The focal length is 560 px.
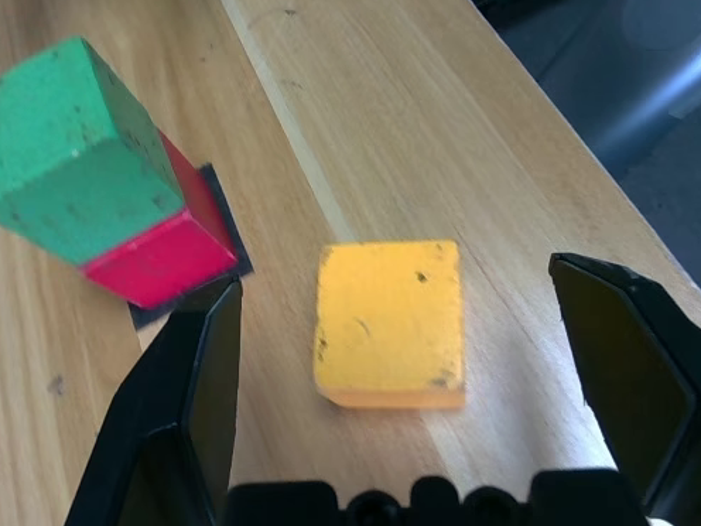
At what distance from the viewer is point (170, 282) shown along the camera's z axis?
0.633 feet

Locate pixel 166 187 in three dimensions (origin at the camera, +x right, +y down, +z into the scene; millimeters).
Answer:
(-52, -21, 155)

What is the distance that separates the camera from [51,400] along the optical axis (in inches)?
7.76

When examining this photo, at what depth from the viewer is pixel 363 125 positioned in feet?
0.704

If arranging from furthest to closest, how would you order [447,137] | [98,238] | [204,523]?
[447,137], [98,238], [204,523]

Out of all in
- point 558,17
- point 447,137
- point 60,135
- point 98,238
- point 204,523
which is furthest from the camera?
point 558,17

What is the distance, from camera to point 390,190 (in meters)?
0.202

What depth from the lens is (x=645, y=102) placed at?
1.180 ft

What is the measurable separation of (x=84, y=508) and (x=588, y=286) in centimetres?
9.2

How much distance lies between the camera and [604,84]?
371mm

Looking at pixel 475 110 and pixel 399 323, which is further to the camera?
pixel 475 110

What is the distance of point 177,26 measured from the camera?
0.834 ft

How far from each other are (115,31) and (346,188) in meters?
0.150

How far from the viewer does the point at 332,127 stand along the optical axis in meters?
0.217

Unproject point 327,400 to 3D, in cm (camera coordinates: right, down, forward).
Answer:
(-0.7, 4.4, 17.9)

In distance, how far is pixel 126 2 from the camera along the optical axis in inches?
10.53

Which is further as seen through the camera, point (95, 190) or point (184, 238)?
point (184, 238)

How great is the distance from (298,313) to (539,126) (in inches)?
4.23

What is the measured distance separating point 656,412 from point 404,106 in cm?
15.5

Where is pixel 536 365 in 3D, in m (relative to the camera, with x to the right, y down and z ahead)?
(0.056, 0.031, 0.171)

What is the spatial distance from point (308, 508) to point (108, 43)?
263 mm

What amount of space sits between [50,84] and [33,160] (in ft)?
0.078

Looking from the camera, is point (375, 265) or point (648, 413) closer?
point (648, 413)
